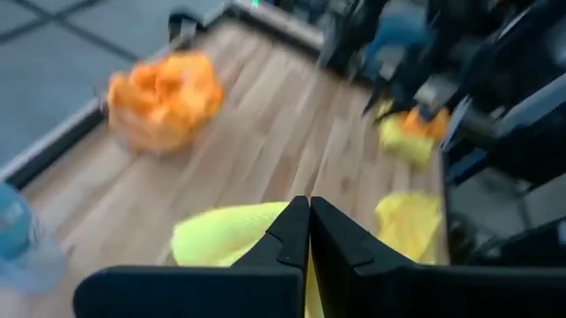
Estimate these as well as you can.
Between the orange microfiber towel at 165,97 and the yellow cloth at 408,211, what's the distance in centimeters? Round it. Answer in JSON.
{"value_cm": 52}
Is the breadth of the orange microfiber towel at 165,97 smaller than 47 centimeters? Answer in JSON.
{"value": true}
